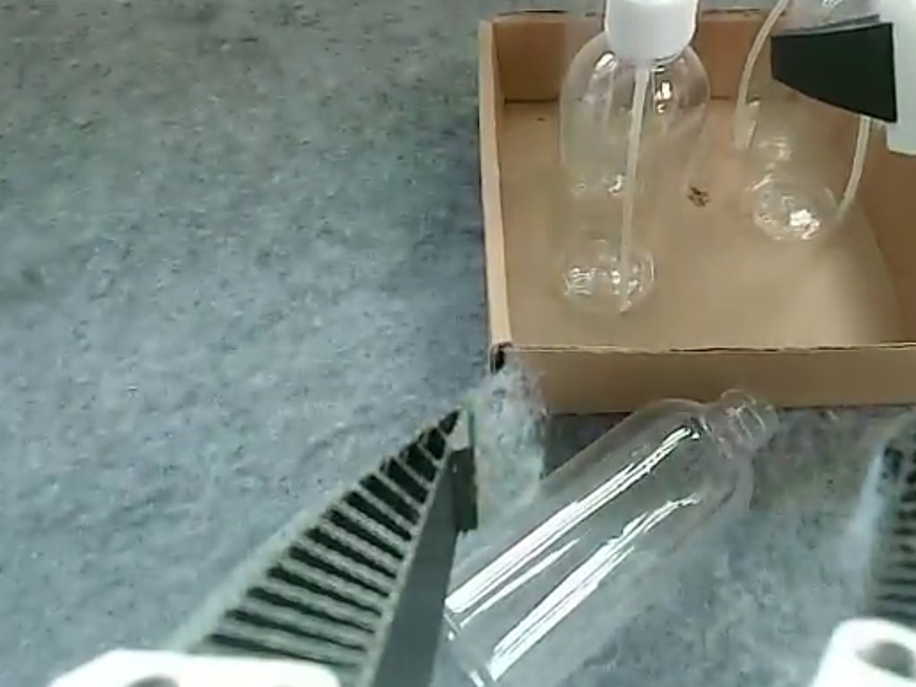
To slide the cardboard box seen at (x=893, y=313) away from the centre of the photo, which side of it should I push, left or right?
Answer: left
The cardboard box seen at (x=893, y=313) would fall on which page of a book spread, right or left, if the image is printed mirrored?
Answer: left
